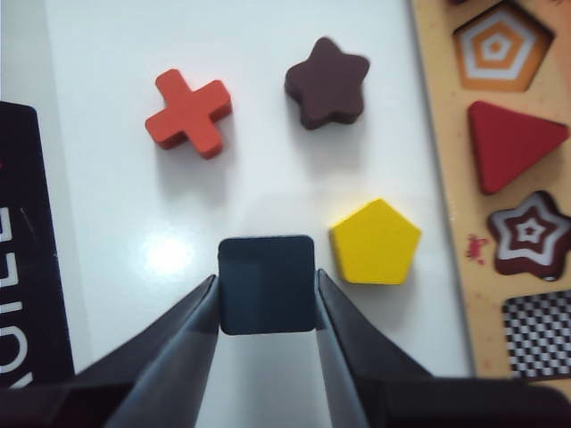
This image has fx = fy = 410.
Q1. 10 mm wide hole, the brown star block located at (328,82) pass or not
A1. No.

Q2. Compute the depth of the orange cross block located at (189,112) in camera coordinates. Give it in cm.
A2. Around 15 cm.

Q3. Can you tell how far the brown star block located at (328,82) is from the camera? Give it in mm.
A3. Around 159 mm.

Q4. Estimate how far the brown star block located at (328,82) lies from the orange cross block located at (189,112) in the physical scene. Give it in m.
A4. Around 0.06 m.

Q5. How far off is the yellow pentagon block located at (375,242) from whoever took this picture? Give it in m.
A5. Around 0.16 m.

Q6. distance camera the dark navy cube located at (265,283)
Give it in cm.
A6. Around 13 cm.

